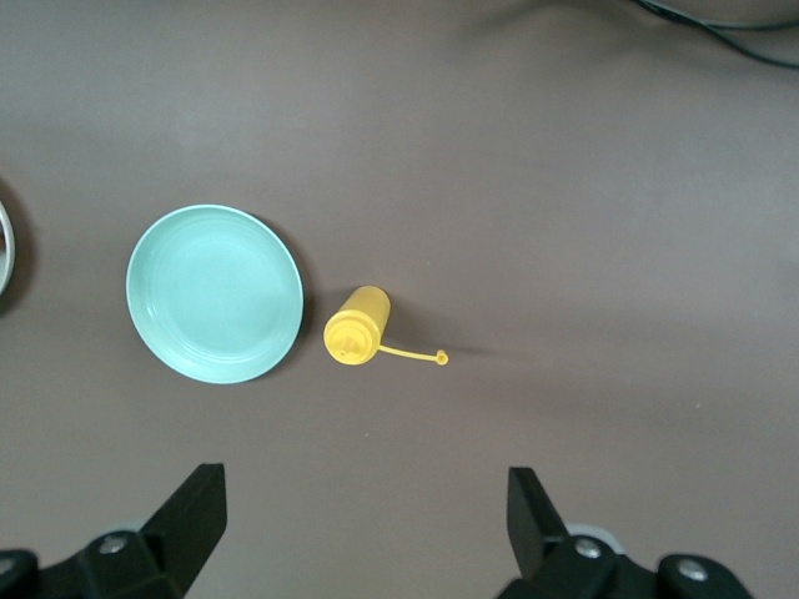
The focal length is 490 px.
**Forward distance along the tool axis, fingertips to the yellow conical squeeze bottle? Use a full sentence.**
Depth-wise, along the approach, the yellow conical squeeze bottle lies in front of the fingers by 23.3 centimeters.

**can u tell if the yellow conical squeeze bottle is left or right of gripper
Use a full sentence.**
Relative to the gripper, the yellow conical squeeze bottle is on the left.

